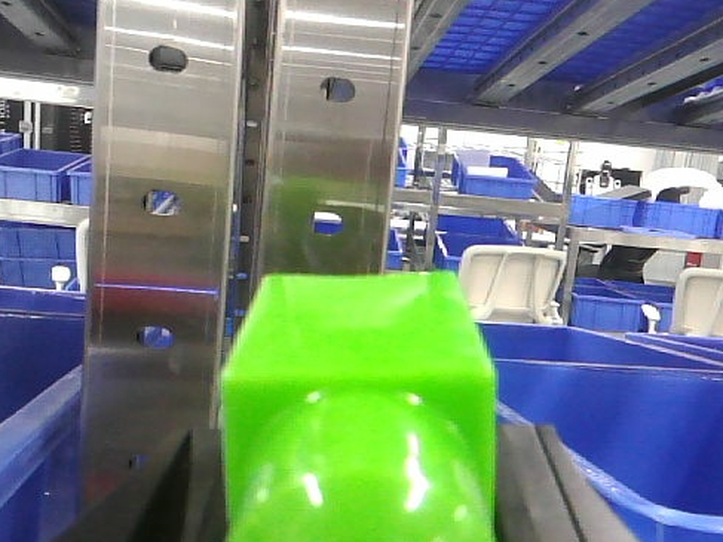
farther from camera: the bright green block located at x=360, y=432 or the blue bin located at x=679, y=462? Probably the blue bin.
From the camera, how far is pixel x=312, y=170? Looks like 0.249 m.
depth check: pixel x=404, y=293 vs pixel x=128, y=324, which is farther That's pixel x=128, y=324.
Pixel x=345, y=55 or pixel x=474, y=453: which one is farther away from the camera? That would be pixel x=345, y=55.
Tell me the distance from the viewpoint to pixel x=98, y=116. Depth: 0.272 m.
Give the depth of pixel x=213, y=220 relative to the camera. Estimated at 0.245 m.
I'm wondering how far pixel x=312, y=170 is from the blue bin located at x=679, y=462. Around 0.575 m, point to point.
